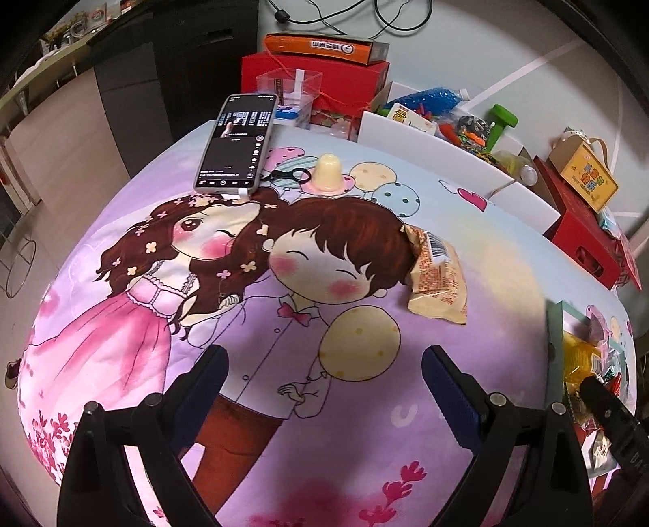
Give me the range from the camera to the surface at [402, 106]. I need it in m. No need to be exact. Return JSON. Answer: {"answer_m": 0.40}
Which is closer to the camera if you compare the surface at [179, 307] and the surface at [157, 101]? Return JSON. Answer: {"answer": "surface at [179, 307]"}
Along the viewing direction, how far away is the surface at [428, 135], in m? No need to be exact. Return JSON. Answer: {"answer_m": 0.32}
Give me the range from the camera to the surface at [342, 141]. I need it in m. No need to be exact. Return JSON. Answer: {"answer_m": 0.34}
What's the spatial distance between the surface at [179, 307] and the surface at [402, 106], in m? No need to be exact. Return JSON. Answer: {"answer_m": 0.52}
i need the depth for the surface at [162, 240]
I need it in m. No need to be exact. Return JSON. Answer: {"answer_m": 0.21}
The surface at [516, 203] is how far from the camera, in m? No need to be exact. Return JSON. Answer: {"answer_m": 0.33}
